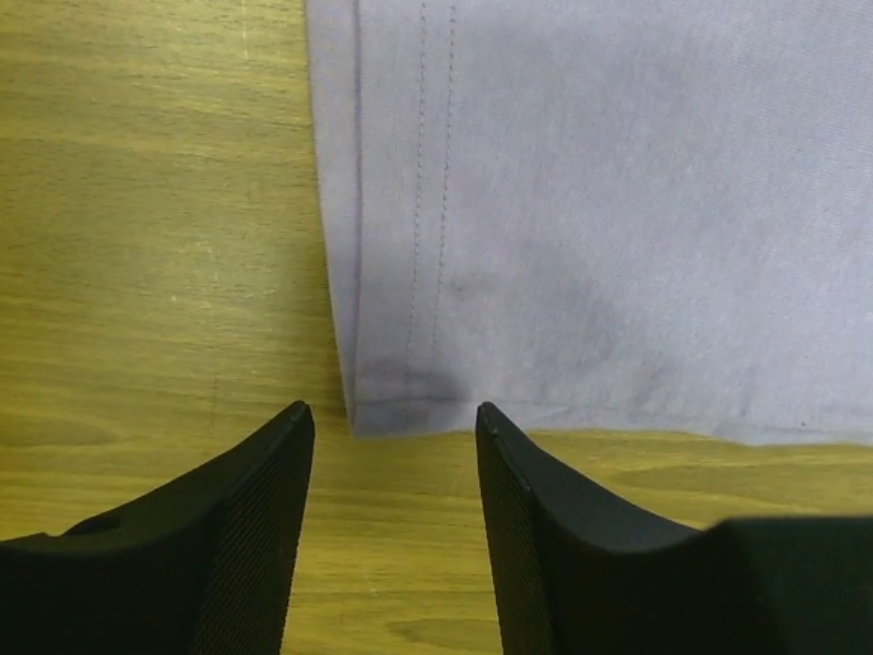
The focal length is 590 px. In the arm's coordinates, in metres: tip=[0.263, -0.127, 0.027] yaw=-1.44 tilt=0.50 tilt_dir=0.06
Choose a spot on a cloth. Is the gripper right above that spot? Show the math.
Cloth: pixel (616, 209)
Where the gripper would land: (390, 392)
Offset right in the image ≈ 0.056 m
Offset up in the image ≈ 0.050 m
Image right, in the arm's axes = (cos(yaw), sin(yaw)) = (cos(-1.44), sin(-1.44)) = (0.130, -0.991)
Image up, in the arm's axes = (-sin(yaw), cos(yaw)) = (0.991, 0.130)
Move = offset right × image right + offset up × image up = 0.056 × (0.130, -0.991) + 0.050 × (0.991, 0.130) = (0.057, -0.049) m
New position = tip + move = (0.263, -0.127) + (0.057, -0.049) = (0.320, -0.176) m
Length of the move = √(0.057² + (-0.049)²) = 0.075 m
Lined up (within 0.02 m)? 0.075 ≥ 0.02, so no
